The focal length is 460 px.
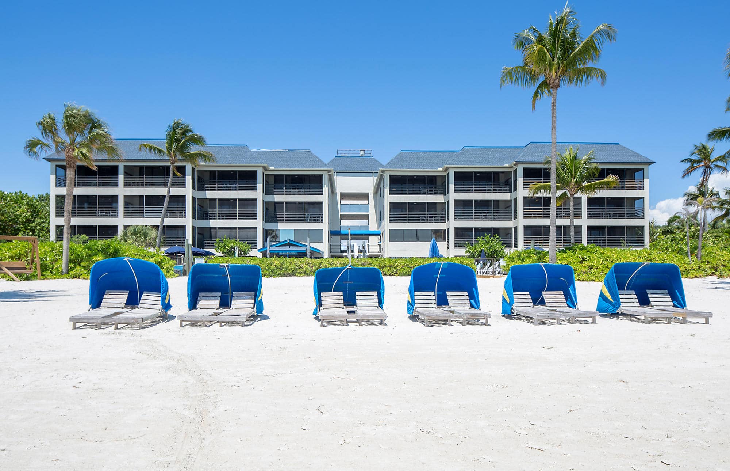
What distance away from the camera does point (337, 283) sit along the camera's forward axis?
12125 mm

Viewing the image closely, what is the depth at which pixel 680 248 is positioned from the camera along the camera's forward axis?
34875 mm

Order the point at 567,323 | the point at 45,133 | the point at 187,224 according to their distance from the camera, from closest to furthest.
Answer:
the point at 567,323, the point at 45,133, the point at 187,224

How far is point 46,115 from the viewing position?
23672mm

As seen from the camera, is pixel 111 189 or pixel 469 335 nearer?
pixel 469 335

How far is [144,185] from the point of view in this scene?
141 ft

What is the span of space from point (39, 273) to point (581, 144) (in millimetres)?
46128

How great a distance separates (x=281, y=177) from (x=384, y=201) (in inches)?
420

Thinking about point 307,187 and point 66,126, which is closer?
point 66,126

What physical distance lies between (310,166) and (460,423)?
42155 mm

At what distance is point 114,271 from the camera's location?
11883 millimetres

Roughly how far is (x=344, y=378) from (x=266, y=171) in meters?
40.0

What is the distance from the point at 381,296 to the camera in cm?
1176

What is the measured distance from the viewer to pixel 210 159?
126 ft

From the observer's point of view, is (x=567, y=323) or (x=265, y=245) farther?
(x=265, y=245)

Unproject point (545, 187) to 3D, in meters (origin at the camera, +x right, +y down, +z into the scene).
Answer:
(12.45, -3.28, 31.75)

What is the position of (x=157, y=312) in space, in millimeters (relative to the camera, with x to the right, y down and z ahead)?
(-4944, 1838, 10969)

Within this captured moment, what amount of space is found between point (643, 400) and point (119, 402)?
613cm

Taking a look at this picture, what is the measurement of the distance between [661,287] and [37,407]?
45.5 feet

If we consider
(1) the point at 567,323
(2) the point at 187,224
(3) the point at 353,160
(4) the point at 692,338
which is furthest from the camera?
(3) the point at 353,160

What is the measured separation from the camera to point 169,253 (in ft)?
104

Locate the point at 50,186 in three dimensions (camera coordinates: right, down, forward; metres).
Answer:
(-29.00, -4.51, 42.38)

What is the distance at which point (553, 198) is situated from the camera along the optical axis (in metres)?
24.2
